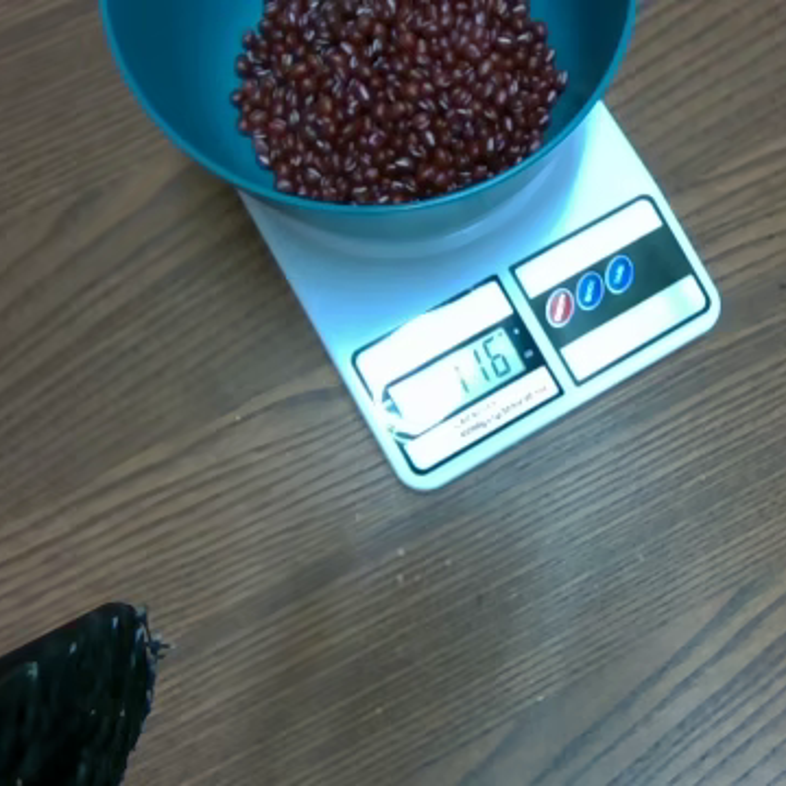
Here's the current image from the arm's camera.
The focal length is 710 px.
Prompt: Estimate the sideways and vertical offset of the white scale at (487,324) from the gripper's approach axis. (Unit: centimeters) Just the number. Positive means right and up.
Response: -0.4, -2.9

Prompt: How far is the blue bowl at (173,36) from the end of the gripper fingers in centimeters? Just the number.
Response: 24.7

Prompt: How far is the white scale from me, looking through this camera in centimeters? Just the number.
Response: 28.8

